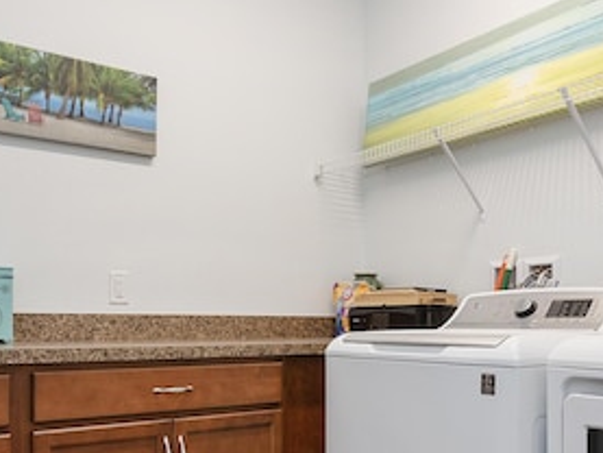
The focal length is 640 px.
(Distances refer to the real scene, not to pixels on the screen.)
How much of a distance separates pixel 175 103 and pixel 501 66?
3.99ft

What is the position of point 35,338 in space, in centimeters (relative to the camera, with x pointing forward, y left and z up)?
(208, 89, -38)

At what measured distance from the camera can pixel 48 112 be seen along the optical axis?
222 cm

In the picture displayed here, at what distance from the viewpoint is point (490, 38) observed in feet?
8.20

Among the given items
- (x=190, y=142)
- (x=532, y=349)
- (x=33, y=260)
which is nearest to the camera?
(x=532, y=349)

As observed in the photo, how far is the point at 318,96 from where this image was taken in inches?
118

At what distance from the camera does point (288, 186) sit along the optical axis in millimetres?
2828

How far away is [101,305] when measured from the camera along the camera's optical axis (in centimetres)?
225

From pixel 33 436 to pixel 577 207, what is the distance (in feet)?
5.92

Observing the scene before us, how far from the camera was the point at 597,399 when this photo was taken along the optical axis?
1329mm

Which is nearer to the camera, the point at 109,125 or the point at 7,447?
the point at 7,447

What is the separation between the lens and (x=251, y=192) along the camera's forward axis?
2.71m

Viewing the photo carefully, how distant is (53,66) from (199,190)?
2.21ft

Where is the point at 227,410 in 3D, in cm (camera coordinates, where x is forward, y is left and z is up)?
(192, 23, -57)

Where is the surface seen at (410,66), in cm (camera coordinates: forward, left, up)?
(286, -46, 66)

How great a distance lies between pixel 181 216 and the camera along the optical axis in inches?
98.2

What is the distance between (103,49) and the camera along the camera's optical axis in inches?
94.3

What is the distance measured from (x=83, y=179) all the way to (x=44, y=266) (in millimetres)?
341

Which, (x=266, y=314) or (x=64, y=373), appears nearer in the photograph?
(x=64, y=373)

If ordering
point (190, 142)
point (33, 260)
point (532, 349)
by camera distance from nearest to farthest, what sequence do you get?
point (532, 349) < point (33, 260) < point (190, 142)

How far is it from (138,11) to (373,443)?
1.78 metres

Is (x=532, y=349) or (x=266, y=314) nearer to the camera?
(x=532, y=349)

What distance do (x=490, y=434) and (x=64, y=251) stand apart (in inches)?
59.8
